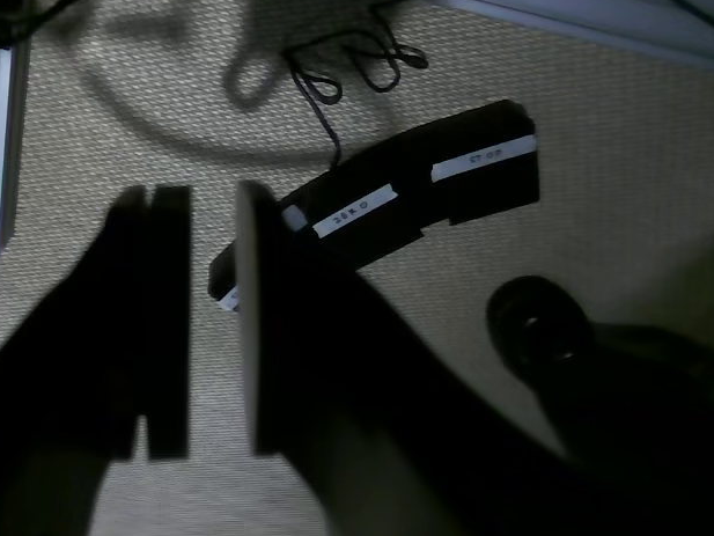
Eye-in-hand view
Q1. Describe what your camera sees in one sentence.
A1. Dark gripper parts fill the lower part of a dim view of a grey woven surface, where a black object with pale labels lies near a thin looping cord and a rounded black object.

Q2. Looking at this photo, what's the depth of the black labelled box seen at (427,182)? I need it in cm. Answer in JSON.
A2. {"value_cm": 63.3}

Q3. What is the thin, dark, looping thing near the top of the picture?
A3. It is a thin black cord or cable.

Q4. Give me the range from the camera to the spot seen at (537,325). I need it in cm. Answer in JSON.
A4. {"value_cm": 76.9}

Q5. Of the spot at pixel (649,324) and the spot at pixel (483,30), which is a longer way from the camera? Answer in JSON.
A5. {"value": "spot at pixel (649,324)"}

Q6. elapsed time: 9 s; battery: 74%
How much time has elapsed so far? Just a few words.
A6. 9 seconds

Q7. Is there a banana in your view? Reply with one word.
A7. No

